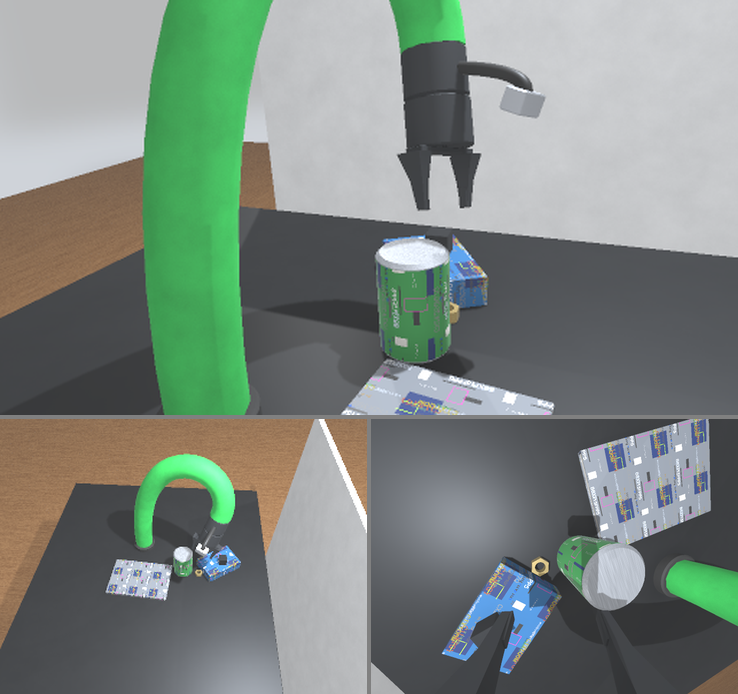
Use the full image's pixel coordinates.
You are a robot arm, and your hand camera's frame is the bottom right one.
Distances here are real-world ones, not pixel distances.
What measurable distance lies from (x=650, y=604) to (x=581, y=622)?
0.520 feet

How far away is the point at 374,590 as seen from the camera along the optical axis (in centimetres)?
19.8

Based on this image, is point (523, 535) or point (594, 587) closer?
point (594, 587)

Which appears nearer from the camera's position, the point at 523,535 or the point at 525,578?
the point at 525,578

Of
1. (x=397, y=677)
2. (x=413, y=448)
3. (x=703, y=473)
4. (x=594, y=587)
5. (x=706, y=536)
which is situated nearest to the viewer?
(x=594, y=587)

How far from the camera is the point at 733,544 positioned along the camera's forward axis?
339 mm

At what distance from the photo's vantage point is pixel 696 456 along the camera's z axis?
0.256 m

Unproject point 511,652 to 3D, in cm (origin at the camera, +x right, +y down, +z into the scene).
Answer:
(-6.4, 14.4, 22.1)

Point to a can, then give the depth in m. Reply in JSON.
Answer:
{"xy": [602, 570], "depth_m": 0.144}

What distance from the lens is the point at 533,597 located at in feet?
0.692

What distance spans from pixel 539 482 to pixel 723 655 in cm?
67.6

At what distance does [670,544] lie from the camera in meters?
0.297

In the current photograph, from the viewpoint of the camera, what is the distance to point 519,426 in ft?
0.645

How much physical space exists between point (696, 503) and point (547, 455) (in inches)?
11.25

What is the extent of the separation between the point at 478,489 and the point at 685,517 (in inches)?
14.05

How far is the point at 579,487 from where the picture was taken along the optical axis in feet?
0.761

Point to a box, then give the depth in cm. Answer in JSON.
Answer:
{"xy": [507, 596], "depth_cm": 20.2}

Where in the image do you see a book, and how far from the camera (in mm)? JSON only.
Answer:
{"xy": [648, 480], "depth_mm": 245}

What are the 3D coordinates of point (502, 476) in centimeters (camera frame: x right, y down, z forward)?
(-7.1, -11.0, 20.5)

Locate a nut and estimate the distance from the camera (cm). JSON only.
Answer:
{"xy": [541, 570], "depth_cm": 23.7}

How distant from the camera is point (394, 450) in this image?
6.83 inches
